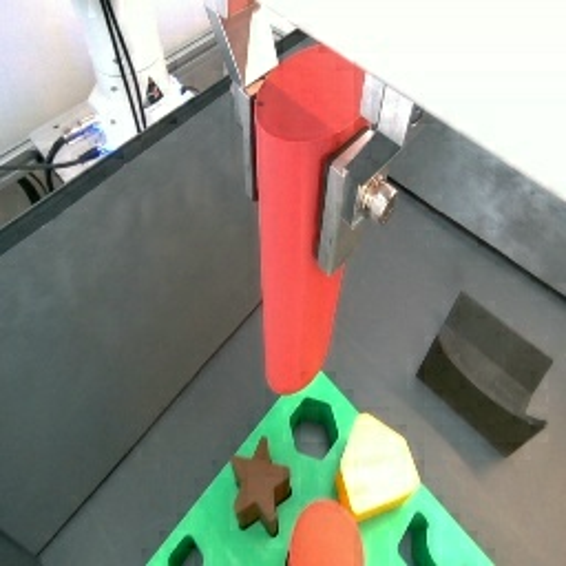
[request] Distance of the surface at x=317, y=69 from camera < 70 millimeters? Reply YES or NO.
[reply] NO.
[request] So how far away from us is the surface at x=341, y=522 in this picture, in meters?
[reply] That's 0.238 meters.
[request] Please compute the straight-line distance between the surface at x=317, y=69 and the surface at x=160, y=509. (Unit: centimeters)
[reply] approx 37.5 centimeters
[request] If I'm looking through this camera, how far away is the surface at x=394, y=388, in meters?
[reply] It's roughly 0.444 meters from the lens.
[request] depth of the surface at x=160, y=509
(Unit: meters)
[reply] It's about 0.381 meters away.
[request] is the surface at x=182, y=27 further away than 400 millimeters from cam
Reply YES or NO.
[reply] YES.
